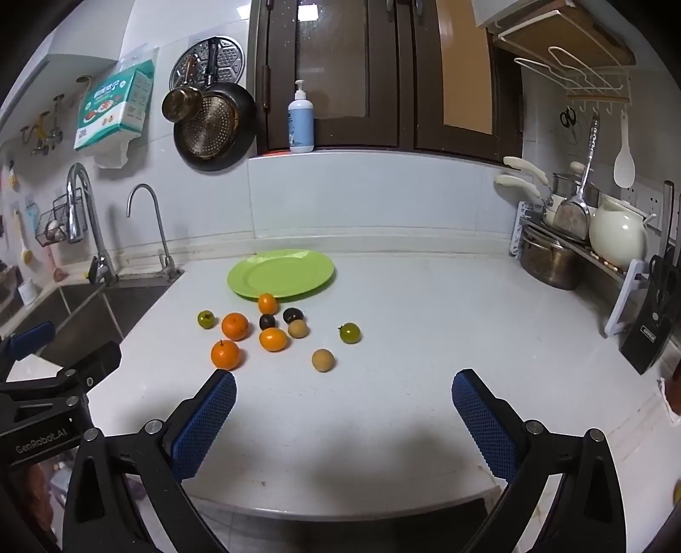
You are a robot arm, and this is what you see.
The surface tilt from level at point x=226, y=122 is 87°.
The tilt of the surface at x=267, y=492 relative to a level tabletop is 0°.
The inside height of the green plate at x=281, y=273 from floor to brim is 0.015 m.
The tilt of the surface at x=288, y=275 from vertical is 89°.
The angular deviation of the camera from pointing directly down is 63°.
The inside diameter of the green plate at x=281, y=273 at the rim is 0.187 m.
